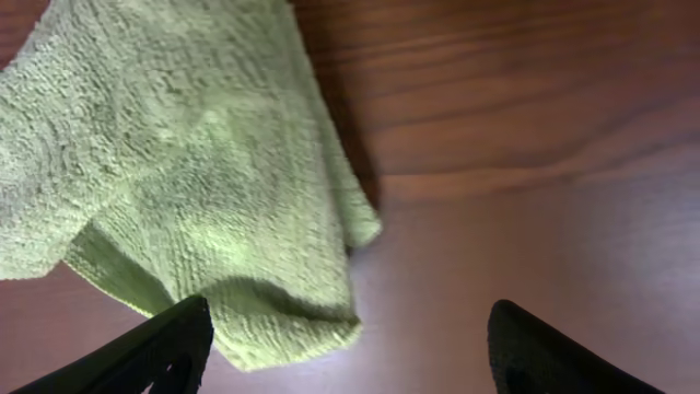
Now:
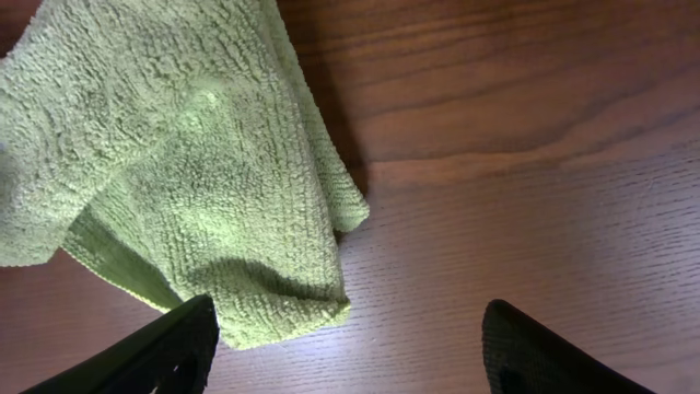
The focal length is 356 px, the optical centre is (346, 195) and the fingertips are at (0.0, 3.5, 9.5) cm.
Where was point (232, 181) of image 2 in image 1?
[243, 199]
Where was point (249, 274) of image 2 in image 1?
[258, 293]
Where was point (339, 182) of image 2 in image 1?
[351, 198]
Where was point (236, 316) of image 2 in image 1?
[243, 337]
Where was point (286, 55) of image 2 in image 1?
[301, 68]
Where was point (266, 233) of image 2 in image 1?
[276, 253]
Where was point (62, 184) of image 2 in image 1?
[66, 200]
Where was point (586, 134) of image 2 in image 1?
[604, 150]
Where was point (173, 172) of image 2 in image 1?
[181, 187]
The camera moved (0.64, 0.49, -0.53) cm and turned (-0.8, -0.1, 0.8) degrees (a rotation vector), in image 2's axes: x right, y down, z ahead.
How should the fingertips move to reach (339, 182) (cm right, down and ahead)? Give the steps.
In image 1: (351, 198)
Lens distortion: small
Without the rotation = (351, 198) rotated by (0.8, 0.1, -0.8) degrees = (352, 193)
Parallax in x = 352 - 339 = 13 px
Pixels from centre = 352 - 346 = 6 px
Depth = (focal length * move right - pixels from centre * move ahead) / parallax = (356 * 0.64 - 6 * (-0.53)) / 13 = (227.84 - (-3.18)) / 13 = 231.02 / 13 = 17.8 cm
Right of the camera = (x - centre x) * depth / focal length = (339 - 346) * 17.8 / 356 = -0.4 cm
Down from the camera = (y - centre y) * depth / focal length = (182 - 195) * 17.8 / 356 = -0.7 cm
Offset = (right, down, depth) - fingertips = (-0.4, -0.7, 17.8) - (0.0, 3.5, 9.5) = (-0.4, -4.2, 8.3) cm
Between the fingers? no
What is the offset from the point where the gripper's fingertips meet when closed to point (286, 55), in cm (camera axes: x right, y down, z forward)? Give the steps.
In image 1: (301, 68)
Lens distortion: small
Without the rotation = (301, 68) rotated by (0.8, 0.1, -0.8) degrees = (300, 63)
Parallax in x = 300 - 286 = 14 px
Pixels from centre = 300 - 346 = -46 px
Depth = (focal length * move right - pixels from centre * move ahead) / parallax = (356 * 0.64 - (-46) * (-0.53)) / 14 = (227.84 - 24.38) / 14 = 203.46 / 14 = 14.5 cm
Right of the camera = (x - centre x) * depth / focal length = (286 - 346) * 14.5 / 356 = -2.4 cm
Down from the camera = (y - centre y) * depth / focal length = (55 - 195) * 14.5 / 356 = -5.7 cm
Offset = (right, down, depth) - fingertips = (-2.4, -5.7, 14.5) - (0.0, 3.5, 9.5) = (-2.4, -9.2, 5.0) cm
Between the fingers? no
